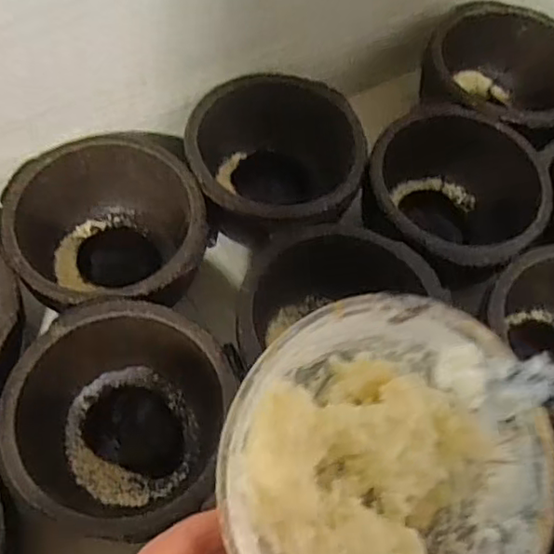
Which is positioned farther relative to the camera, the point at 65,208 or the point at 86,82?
the point at 65,208

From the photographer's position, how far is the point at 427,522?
29.8 centimetres

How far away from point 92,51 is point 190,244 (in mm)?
148

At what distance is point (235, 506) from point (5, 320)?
0.819 ft

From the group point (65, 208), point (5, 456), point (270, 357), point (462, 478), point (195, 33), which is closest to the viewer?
point (270, 357)

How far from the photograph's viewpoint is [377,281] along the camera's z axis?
55.6cm

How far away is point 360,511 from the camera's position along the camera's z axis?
279 millimetres

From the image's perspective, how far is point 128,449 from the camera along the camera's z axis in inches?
17.53

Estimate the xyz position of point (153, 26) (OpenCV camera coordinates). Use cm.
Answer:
(-8.7, -17.6, 43.7)

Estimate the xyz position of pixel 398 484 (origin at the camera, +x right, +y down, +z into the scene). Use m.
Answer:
(0.056, 0.096, 0.281)

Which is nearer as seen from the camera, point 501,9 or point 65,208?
point 65,208

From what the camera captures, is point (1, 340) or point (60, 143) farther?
point (60, 143)

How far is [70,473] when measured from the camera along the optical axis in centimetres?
42.7

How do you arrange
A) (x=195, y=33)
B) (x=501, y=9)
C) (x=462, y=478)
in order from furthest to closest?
1. (x=501, y=9)
2. (x=195, y=33)
3. (x=462, y=478)

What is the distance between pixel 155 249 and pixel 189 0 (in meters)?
0.197

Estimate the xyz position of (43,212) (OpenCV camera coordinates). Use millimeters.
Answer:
(-185, -51, 484)

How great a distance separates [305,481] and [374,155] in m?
0.299

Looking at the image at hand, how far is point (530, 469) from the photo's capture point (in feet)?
0.882

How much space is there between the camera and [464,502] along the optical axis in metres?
0.293

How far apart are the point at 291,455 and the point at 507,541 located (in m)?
0.099

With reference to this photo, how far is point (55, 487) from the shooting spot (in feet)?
1.356

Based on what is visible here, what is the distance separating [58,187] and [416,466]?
36.5 centimetres

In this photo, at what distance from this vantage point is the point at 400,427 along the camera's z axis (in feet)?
0.923
